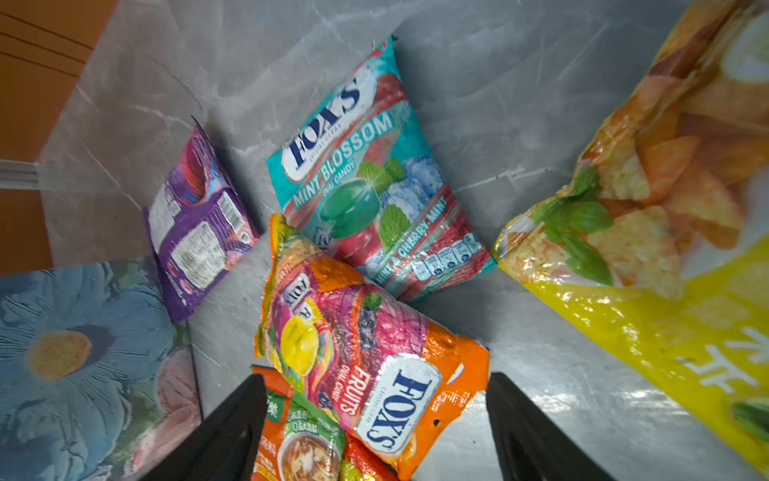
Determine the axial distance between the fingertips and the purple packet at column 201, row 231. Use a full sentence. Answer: The forward distance from the fingertips along the gripper's pointing direction to the purple packet at column 201, row 231 is 18.0 centimetres.
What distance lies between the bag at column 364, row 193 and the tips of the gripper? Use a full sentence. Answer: Measured at the fingertips, my distance to the bag at column 364, row 193 is 9.9 centimetres.
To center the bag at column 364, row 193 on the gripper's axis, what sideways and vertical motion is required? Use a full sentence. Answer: The alignment correction needed for the bag at column 364, row 193 in gripper coordinates is 0.4 centimetres left and 3.5 centimetres up.
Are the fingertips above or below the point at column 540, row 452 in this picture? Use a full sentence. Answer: The fingertips appear above the point at column 540, row 452 in the picture.
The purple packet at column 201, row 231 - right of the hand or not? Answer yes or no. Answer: No.
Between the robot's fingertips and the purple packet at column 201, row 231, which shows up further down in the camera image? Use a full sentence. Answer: The robot's fingertips are further down in the camera image.
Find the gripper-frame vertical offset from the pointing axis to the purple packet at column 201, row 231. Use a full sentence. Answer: The up/down move of the end effector in its own frame that lines it up with the purple packet at column 201, row 231 is 3.2 centimetres down.
